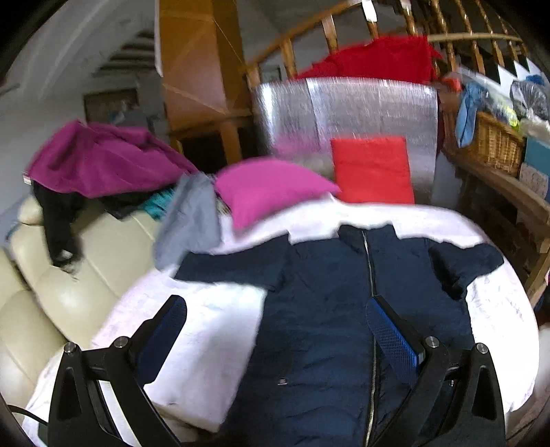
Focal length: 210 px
### How far does the red cushion at x=373, y=170 lie from the point of view of this shot in cm?
That's 88.9 cm.

### How far does point x=310, y=337 lie from the point of view of this shot in cm?
That's 35.3 cm.

### How far does point x=144, y=167 lie from the point of view of this shot in cm?
That's 60.0 cm.

### How far does the pink cushion at x=271, y=189 lie from the point of view of this shot in cm?
That's 67.8 cm.

### How far does point x=276, y=371 lie from the point of view of this shot in cm?
That's 30.7 cm.

### How far does point x=214, y=91 lie from the point of view of this shot in cm?
That's 81.0 cm.

